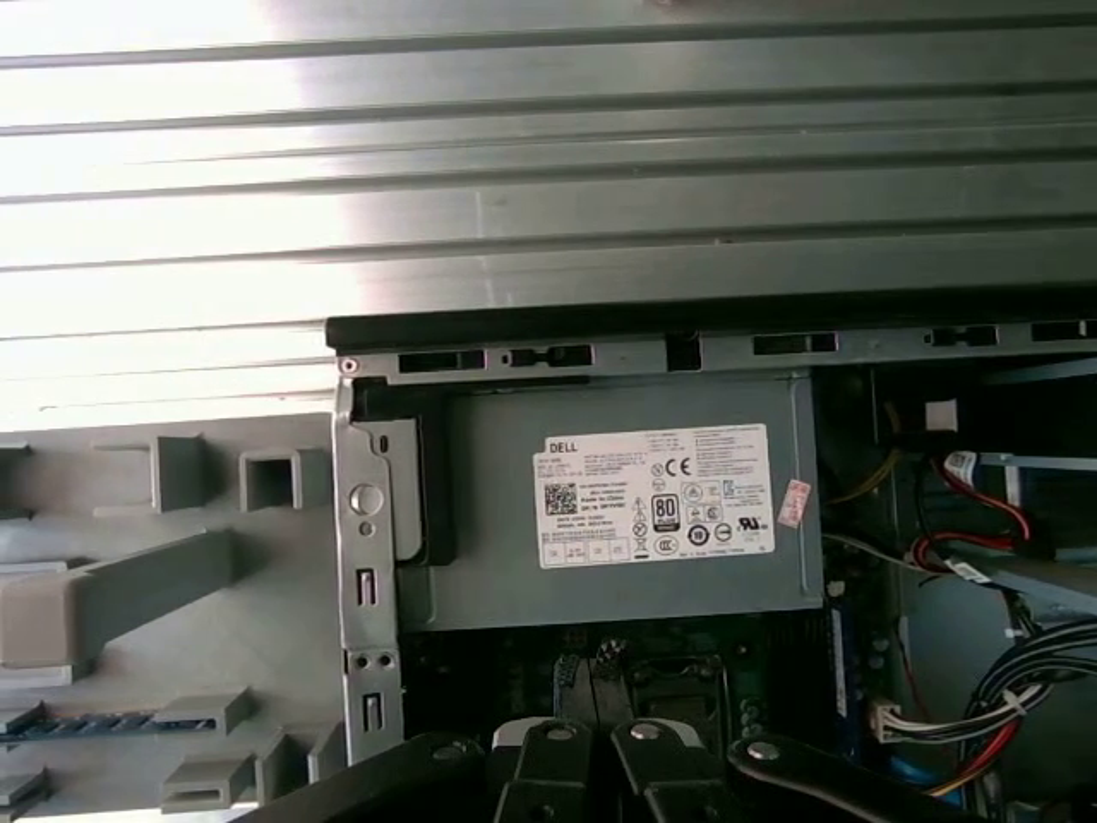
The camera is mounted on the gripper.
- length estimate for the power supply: 0.12 m.
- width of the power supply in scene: 0.08 m.
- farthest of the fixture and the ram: The ram.
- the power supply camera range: 0.22 m.
